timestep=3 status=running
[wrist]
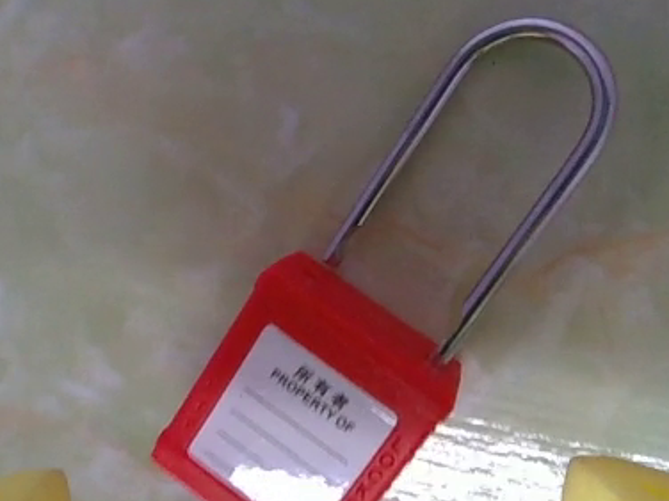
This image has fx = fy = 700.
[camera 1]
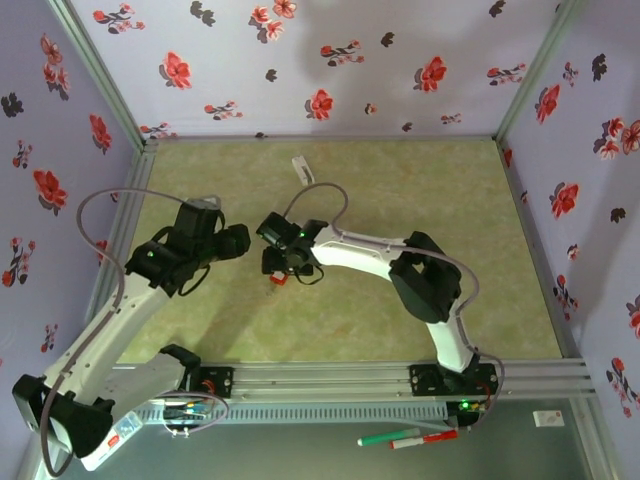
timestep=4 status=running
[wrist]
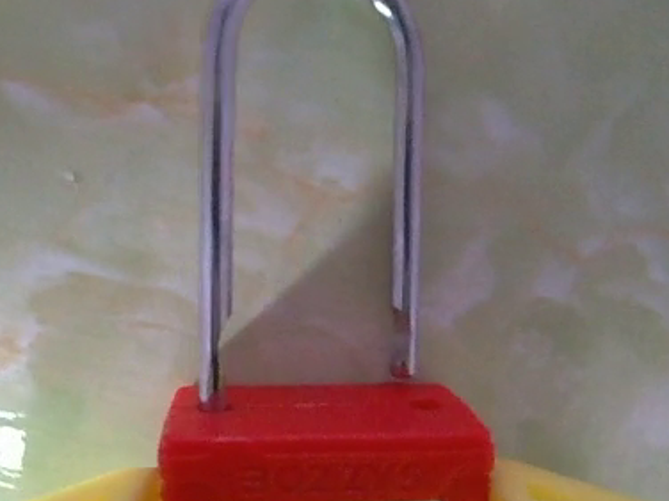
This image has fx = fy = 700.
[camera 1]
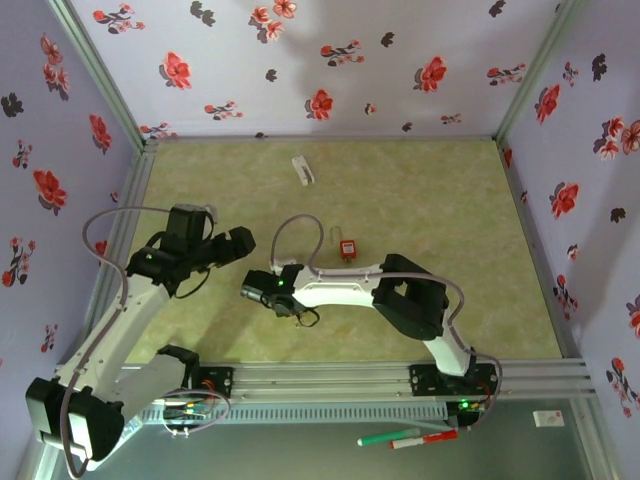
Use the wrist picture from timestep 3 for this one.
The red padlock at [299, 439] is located 2.8 centimeters from the end effector's fingertips.
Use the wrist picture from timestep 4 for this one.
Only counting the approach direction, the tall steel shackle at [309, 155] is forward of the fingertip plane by 2.1 centimeters.
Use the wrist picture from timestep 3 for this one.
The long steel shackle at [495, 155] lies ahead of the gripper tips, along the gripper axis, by 4.8 centimeters.
